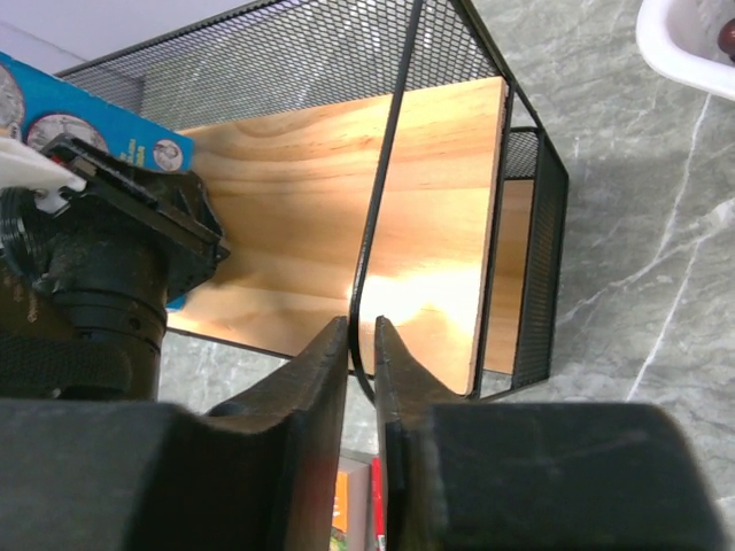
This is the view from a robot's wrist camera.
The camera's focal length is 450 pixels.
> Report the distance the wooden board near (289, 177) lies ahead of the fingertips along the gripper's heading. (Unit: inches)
5.6 in.
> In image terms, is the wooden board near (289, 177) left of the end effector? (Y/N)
Y.
